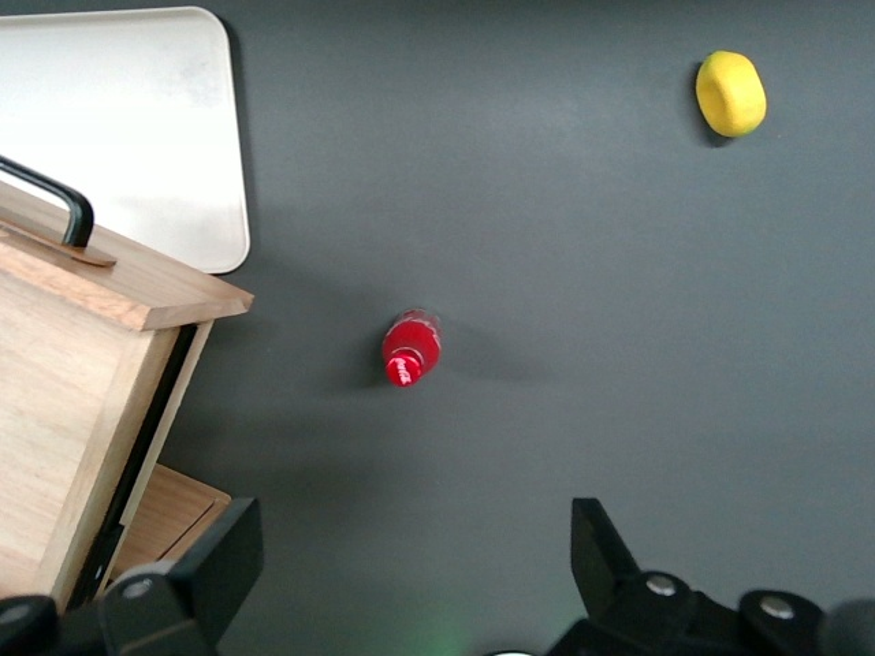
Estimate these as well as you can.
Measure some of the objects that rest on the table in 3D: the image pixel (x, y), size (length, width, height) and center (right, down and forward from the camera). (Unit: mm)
1. red bottle: [410, 347], [47, 44, 193], [-20, 5, 503] mm
2. yellow lemon: [730, 90], [84, 49, 47], [296, -238, 533] mm

